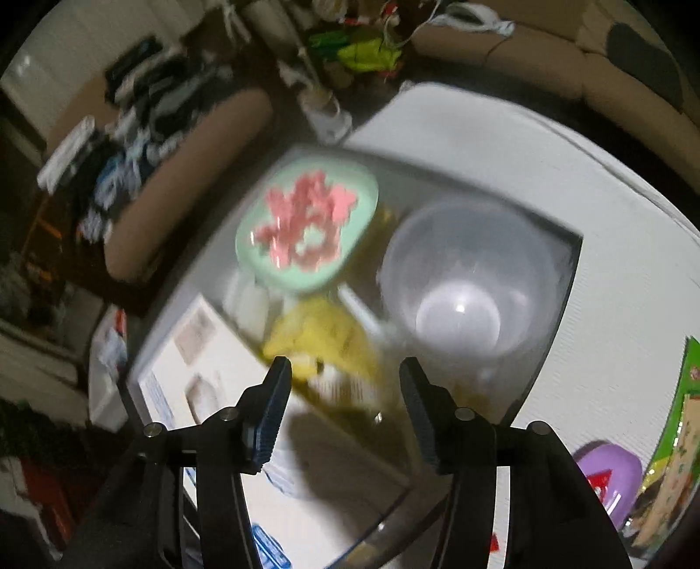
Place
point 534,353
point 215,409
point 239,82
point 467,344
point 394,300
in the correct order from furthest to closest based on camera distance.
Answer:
point 239,82, point 467,344, point 215,409, point 394,300, point 534,353

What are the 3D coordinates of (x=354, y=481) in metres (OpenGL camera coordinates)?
(0.006, -0.105, -0.122)

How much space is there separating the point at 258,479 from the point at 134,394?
0.18m

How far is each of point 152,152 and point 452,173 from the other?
81.7cm

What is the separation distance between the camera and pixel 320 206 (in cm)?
22.1

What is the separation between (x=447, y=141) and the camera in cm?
32.6

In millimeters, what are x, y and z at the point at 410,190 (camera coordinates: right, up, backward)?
(50, 76, -190)

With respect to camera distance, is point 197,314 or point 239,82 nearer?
point 197,314

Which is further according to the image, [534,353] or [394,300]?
[394,300]

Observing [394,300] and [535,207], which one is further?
[535,207]

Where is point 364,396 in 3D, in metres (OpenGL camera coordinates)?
(0.016, -0.080, -0.196)

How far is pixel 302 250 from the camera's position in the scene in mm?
222

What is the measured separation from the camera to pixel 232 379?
191 millimetres

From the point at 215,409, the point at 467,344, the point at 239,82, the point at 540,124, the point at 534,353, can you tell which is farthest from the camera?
the point at 239,82

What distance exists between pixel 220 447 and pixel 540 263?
174 mm

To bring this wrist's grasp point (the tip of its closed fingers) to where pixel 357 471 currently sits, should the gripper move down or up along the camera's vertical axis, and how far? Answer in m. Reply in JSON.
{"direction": "down", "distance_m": 0.063}

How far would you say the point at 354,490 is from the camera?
0.12m

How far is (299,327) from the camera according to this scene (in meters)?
0.21

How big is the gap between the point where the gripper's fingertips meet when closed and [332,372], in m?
0.08

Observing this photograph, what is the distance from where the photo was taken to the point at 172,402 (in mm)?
199

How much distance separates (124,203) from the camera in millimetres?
568

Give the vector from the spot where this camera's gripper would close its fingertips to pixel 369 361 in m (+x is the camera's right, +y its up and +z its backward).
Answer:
(0.017, -0.014, -0.060)

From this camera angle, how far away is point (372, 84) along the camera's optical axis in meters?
1.02

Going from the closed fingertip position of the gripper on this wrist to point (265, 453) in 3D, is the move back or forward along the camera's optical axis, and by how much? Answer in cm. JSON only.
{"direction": "back", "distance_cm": 5.6}

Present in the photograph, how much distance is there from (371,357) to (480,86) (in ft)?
3.01

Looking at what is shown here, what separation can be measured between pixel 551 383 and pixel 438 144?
334 millimetres

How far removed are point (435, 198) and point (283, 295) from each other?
0.499 ft
